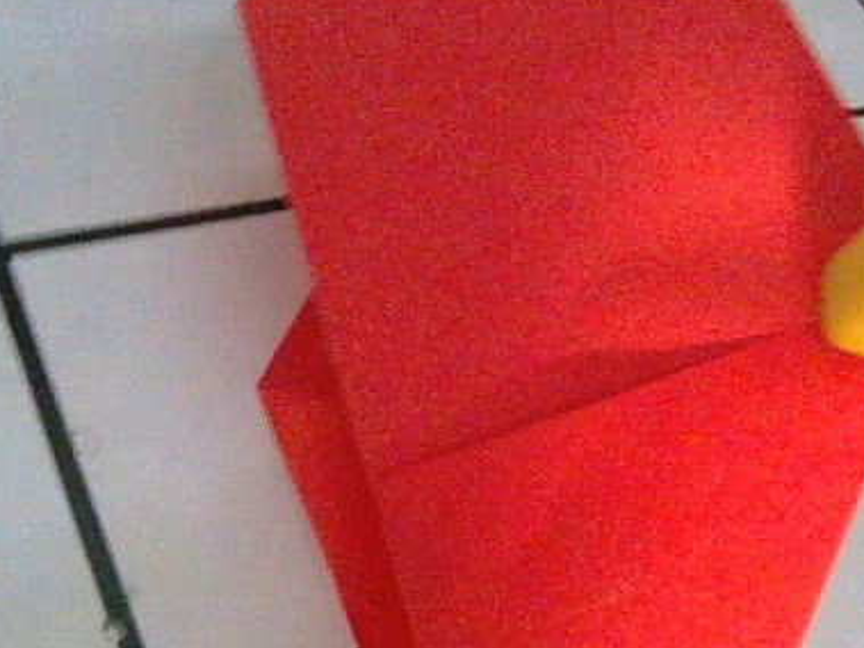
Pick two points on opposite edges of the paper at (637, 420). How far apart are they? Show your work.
True size ≈ 9.9 cm
Endpoints: (311, 521), (849, 356)
Apparent size = √((849 − 311)² + (521 − 356)²) = 563 px
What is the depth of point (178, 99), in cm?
20.4
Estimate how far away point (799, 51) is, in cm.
15.8
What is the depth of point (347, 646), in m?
0.163
